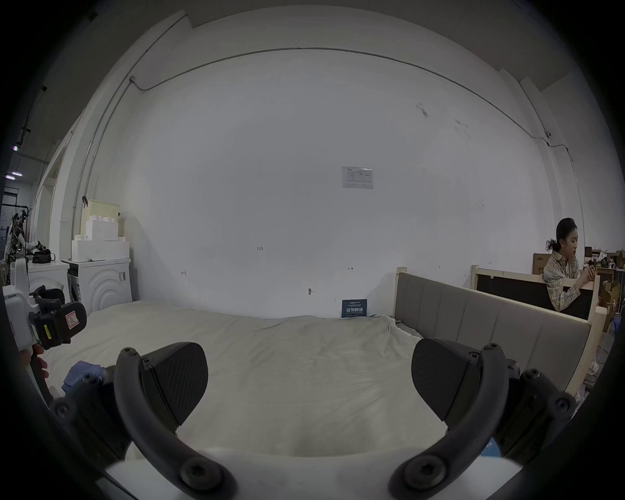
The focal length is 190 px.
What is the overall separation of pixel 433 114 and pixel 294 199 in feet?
5.325

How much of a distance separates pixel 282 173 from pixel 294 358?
1.132 metres

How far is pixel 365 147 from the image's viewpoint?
121.4 centimetres

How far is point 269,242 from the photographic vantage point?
47.84 inches

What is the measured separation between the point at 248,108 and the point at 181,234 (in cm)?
118.5

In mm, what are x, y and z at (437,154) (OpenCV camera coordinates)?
(1079, -829, 1213)

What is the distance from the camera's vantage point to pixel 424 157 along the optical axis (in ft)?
3.984

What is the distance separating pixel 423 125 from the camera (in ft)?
3.976

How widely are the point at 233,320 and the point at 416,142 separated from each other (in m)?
1.931

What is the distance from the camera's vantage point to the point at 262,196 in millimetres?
1214

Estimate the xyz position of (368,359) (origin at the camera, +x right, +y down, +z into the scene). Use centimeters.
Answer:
(22.5, 44.0, 64.4)

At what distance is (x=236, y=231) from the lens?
121.1cm

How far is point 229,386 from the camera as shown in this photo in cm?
45.8

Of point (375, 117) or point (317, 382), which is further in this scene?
point (375, 117)

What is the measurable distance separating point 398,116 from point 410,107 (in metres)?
0.218

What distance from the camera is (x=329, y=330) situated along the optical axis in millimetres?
953

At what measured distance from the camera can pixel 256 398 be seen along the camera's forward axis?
42.8cm

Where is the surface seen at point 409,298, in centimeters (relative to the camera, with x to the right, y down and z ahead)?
(55.0, 26.8, 93.7)

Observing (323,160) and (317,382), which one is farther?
(323,160)

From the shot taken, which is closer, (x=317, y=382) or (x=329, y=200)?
(x=317, y=382)

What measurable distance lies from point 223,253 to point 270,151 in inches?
31.96
